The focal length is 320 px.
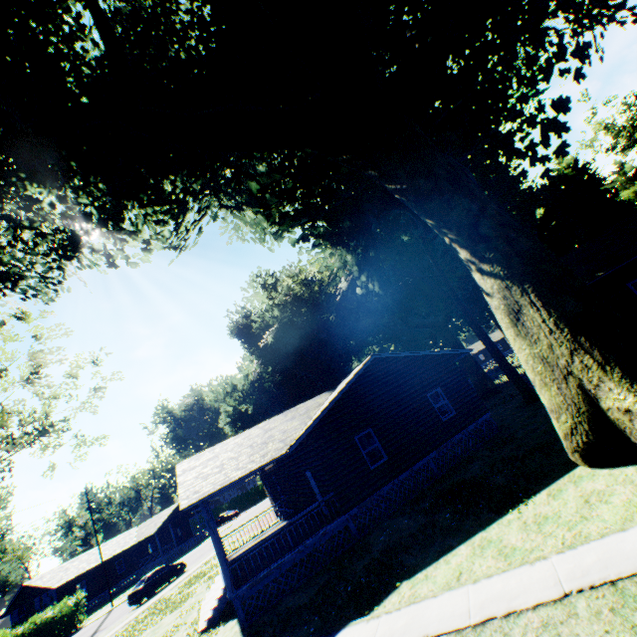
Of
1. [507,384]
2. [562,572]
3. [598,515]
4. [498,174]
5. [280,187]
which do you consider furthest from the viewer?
[507,384]

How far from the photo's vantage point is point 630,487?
726 centimetres

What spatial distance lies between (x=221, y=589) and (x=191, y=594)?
8426mm

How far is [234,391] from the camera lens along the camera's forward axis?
30.8m

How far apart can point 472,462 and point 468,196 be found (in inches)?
464

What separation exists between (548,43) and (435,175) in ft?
26.0

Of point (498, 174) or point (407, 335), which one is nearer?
point (498, 174)

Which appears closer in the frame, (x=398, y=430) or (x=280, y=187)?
(x=398, y=430)

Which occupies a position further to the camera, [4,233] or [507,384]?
[507,384]

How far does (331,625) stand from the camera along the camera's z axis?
8398mm

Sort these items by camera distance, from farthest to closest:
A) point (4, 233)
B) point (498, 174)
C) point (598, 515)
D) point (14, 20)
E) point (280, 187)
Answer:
point (280, 187) → point (4, 233) → point (498, 174) → point (14, 20) → point (598, 515)

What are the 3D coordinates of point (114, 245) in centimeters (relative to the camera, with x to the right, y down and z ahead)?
(-1280, -460, 2003)

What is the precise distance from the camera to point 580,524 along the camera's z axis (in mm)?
6984

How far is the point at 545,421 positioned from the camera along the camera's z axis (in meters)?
15.0

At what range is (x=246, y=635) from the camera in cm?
1051

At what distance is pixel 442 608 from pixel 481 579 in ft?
3.37

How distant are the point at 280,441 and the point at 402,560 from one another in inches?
280

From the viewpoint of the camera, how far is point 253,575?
12.6m

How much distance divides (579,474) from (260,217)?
15.0m

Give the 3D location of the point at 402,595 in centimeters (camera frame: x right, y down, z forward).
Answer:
(211, 695, 798)

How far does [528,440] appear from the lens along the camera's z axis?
13836mm

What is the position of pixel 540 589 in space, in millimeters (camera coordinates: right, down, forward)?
(4008, 4887, 5738)

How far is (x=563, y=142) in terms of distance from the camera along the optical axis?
1816cm
